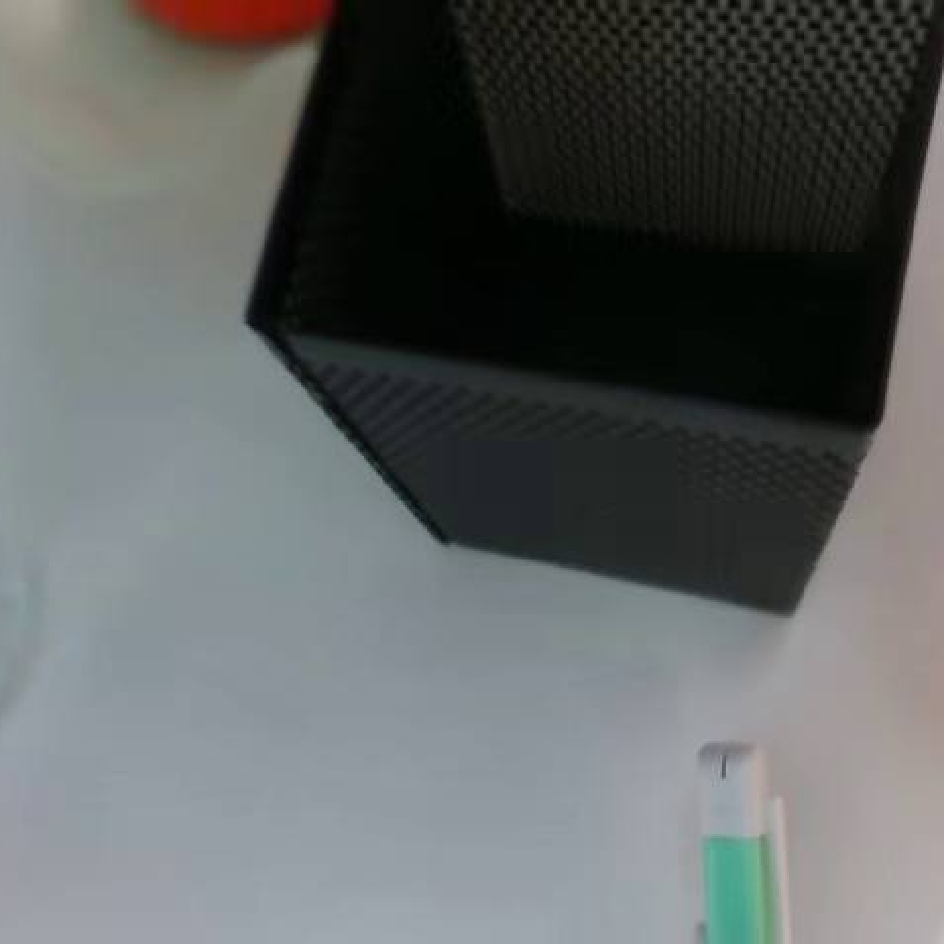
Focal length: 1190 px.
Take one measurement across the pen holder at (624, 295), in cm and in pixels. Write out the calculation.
Real span ≈ 7.2 cm
Edge pixels: (277, 203), (897, 312)
Span in pixels = sqrt((897 - 277)^2 + (312 - 203)^2) = 630 px
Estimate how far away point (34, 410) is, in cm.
27.1
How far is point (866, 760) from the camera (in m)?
0.215
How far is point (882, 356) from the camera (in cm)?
12.5
